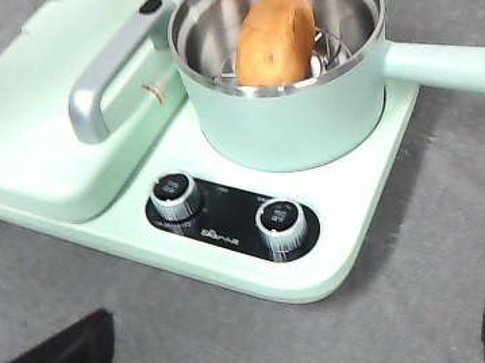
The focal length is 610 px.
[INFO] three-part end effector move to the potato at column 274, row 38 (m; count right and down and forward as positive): (-0.02, -0.01, 0.33)
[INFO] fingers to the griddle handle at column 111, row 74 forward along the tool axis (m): 0.34
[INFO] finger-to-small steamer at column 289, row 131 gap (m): 0.30
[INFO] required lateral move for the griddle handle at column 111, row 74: left
